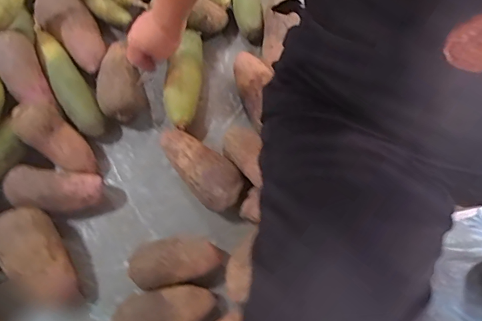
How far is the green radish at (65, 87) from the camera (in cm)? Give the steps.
Edge pixels: (34, 25), (100, 136)
Physical size: about 22.1 cm
Size in pixels = sqrt((100 - 34)^2 + (136 - 25)^2) = 129 px
Focal length: about 400 px
Distance = focal length * physical size / size in pixels = 400 * 22.1 / 129 = 68.5 cm
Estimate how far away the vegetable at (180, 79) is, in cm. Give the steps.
Edge pixels: (194, 30), (175, 126)
Physical size: about 17.2 cm
Size in pixels = sqrt((194 - 175)^2 + (126 - 30)^2) = 98 px
Distance = focal length * physical size / size in pixels = 400 * 17.2 / 98 = 70.2 cm
